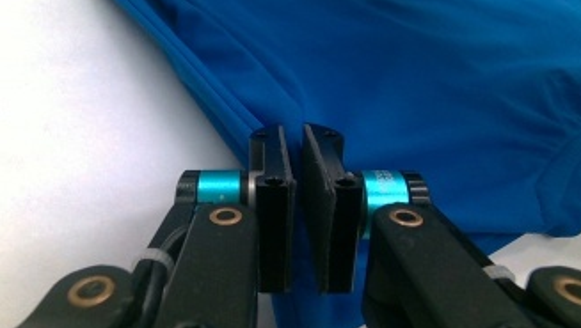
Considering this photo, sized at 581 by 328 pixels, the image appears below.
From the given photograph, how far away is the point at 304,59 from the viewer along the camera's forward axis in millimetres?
161

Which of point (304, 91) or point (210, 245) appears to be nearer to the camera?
point (210, 245)

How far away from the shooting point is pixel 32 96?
0.12 metres

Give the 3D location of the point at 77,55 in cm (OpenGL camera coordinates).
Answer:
(-7.8, 4.0, -13.4)

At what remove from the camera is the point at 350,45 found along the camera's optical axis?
17.1 centimetres

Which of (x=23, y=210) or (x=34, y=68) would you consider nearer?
(x=23, y=210)

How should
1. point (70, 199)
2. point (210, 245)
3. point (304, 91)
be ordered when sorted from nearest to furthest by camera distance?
point (210, 245)
point (70, 199)
point (304, 91)

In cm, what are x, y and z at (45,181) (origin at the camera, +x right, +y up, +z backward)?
(-7.2, -0.5, -10.8)

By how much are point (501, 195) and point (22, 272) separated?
0.574 feet

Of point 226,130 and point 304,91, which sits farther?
point 304,91

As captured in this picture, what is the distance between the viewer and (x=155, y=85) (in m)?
0.14

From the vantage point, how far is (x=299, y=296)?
0.10 metres

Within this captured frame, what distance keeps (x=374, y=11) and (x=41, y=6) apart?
14.1 centimetres

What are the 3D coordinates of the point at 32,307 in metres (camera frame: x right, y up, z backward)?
(-0.064, -0.036, -0.091)

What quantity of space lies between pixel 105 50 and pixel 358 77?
102 millimetres

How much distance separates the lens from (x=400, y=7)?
18.5 centimetres

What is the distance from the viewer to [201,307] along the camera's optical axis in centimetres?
5.3

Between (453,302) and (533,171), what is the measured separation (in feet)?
0.49

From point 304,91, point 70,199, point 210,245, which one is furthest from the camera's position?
point 304,91

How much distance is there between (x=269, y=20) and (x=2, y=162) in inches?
4.42

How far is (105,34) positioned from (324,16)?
9.3cm

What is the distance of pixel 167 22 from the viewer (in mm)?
148

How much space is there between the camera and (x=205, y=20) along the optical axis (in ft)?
0.49
